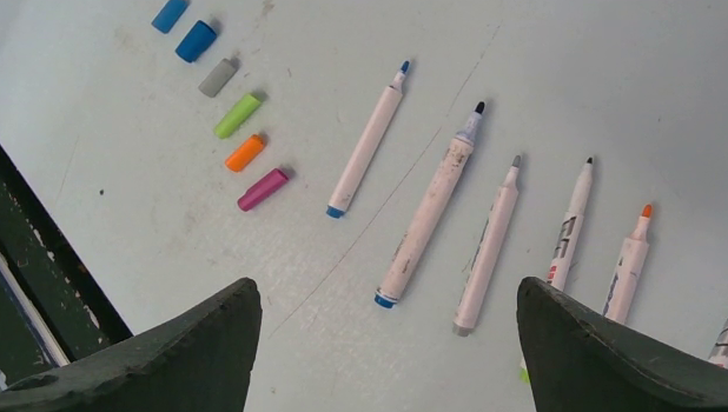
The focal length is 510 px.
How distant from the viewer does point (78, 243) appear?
1.471 ft

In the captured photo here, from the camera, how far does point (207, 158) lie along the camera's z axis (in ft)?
1.303

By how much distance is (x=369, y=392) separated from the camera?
32.6cm

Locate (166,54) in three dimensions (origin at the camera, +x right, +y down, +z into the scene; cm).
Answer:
(-15.9, -12.2, 42.3)

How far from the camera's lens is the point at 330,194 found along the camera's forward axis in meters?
0.350

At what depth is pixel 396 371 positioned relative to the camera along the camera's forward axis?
319 mm

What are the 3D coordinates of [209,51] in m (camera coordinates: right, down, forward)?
(-0.120, -0.120, 0.405)

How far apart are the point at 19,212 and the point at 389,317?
1.225ft

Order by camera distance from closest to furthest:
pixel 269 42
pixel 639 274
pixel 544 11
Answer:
pixel 639 274 → pixel 544 11 → pixel 269 42

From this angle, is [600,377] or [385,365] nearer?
[600,377]

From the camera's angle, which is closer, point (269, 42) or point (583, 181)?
point (583, 181)

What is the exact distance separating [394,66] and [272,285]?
6.81 inches

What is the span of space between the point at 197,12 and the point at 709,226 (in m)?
0.387

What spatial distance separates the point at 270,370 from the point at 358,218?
12.6 cm

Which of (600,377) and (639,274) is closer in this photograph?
(600,377)

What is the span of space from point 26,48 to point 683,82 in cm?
54.9

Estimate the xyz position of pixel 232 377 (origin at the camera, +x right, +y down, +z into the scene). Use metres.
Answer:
(-0.032, 0.042, 0.122)

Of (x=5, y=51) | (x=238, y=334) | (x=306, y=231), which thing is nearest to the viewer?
(x=238, y=334)

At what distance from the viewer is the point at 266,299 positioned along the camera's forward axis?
1.195 feet

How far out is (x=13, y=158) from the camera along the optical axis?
1.621ft

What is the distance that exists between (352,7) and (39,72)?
1.054 ft

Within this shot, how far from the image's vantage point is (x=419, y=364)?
12.33 inches

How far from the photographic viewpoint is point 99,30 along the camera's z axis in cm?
45.9
